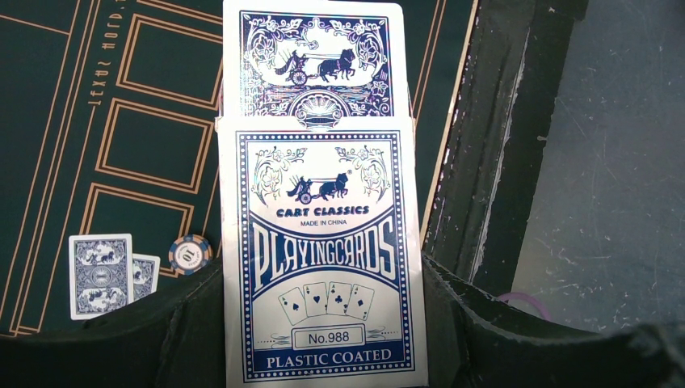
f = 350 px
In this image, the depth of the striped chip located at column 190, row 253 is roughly 0.351 m.
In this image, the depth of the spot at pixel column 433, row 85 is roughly 0.390 m.
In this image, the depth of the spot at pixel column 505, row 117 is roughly 0.394 m.
